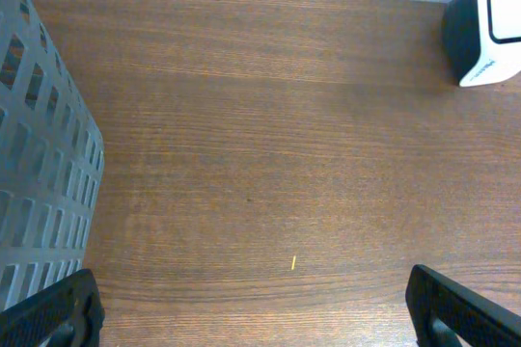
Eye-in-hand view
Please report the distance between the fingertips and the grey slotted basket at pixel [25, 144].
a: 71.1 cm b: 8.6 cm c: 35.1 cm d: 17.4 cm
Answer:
d
